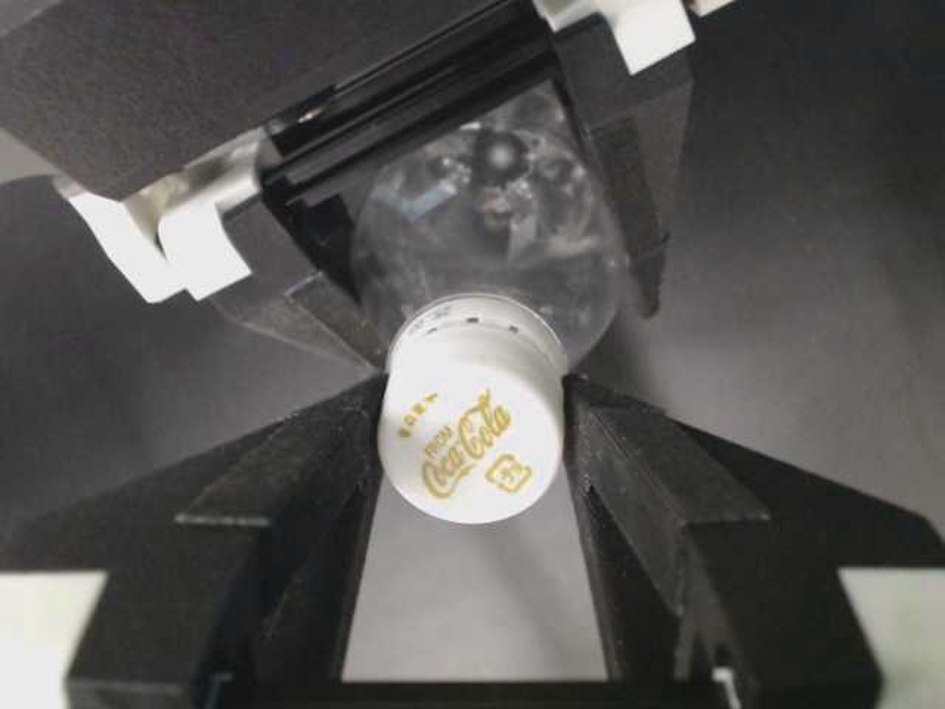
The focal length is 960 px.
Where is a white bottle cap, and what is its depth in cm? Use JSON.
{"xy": [470, 432], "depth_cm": 15.0}
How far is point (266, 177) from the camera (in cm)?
21.5
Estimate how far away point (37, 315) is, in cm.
36.9
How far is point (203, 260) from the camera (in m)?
0.213
